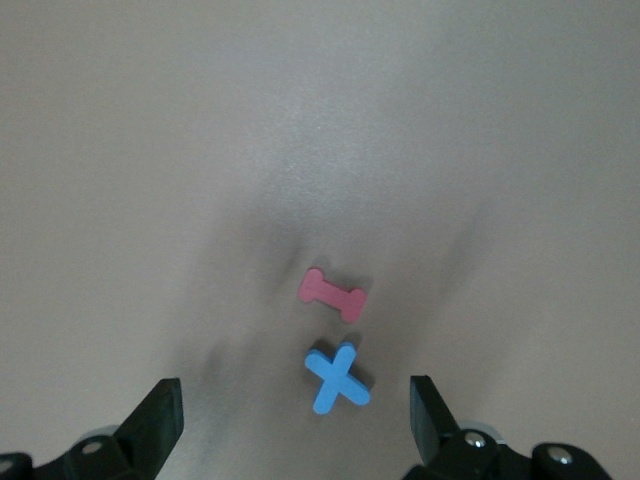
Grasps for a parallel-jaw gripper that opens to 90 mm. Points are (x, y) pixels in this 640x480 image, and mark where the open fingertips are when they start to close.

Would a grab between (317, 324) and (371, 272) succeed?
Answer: Yes

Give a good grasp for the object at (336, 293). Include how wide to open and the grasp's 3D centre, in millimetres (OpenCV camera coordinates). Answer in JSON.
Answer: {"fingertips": [[280, 277], [384, 307]], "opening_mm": 54, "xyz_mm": [5, 26, 194]}

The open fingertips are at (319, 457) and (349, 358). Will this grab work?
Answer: No

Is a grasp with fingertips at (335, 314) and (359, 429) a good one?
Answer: No

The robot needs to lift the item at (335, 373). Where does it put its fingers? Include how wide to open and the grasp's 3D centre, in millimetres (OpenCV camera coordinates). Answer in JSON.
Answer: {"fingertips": [[304, 323], [368, 425]], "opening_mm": 63, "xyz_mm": [8, 68, 196]}

